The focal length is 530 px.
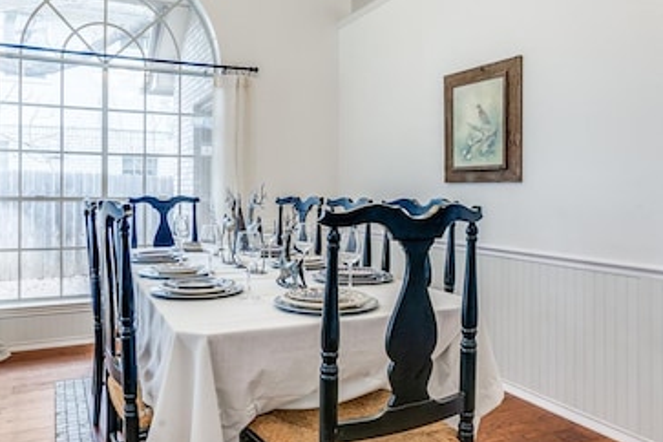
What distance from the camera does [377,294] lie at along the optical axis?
1981mm

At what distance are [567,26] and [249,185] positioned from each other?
257 centimetres

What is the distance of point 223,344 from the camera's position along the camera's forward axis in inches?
56.7

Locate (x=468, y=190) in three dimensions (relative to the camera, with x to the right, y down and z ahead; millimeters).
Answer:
(872, -205, 3492)

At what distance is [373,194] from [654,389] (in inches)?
93.6

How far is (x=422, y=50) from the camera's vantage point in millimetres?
3787

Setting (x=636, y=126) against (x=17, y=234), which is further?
(x=17, y=234)

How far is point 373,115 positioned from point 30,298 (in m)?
3.03

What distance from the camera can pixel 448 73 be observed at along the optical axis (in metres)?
3.57

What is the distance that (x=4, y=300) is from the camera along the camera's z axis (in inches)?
148

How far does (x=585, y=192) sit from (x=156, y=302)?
2.18 metres

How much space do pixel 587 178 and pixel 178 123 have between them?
9.86ft

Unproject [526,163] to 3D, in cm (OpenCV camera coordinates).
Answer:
(110, -34, 308)

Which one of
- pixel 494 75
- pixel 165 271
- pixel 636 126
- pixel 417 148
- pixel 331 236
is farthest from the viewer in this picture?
pixel 417 148

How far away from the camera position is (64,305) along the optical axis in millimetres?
3798

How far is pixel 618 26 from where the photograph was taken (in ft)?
8.47

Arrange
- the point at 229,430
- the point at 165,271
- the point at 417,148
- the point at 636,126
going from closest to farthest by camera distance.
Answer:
the point at 229,430
the point at 165,271
the point at 636,126
the point at 417,148

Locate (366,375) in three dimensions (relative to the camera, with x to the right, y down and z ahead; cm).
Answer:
(10, 48, 172)

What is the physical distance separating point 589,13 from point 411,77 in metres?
1.40

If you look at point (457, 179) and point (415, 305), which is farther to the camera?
point (457, 179)

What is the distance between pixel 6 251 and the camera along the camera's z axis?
12.2 feet

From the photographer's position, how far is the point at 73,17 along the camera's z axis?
12.4 feet
